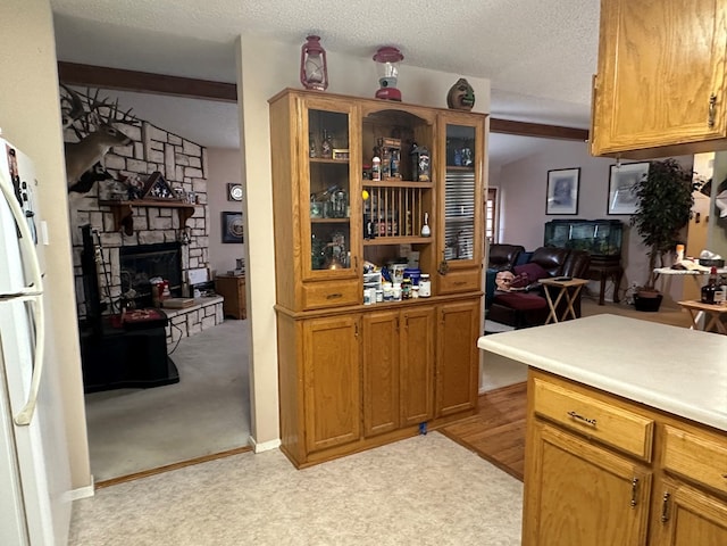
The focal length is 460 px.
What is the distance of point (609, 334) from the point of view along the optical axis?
1.87 m

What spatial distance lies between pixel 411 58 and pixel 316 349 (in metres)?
1.96

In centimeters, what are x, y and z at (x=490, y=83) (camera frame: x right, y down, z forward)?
(97, -145, 350)

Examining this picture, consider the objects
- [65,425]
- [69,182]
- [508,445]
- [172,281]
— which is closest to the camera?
[65,425]

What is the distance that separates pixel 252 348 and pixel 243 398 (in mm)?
1079

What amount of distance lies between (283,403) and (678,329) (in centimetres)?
212

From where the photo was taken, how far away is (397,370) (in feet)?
9.46

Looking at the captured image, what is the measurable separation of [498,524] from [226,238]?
5.54m

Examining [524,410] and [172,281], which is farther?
[172,281]

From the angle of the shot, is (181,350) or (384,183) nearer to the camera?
(384,183)

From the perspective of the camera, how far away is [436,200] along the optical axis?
2.94 m

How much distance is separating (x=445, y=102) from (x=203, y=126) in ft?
10.8

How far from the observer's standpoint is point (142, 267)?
5445 millimetres

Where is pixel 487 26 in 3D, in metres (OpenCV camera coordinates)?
(0.68, -1.35, 2.50)

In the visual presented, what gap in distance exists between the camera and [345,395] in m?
2.72

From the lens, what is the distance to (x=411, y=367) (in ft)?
9.64

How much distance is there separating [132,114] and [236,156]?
182cm

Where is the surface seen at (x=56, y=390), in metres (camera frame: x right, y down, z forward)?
(-1.45, 0.56, 2.16)

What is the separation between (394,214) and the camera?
297 cm

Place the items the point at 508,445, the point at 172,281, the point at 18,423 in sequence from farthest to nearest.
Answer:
the point at 172,281, the point at 508,445, the point at 18,423

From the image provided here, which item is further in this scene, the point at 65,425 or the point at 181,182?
the point at 181,182

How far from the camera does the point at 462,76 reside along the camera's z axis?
11.0ft

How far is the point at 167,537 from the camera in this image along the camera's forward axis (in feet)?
6.86
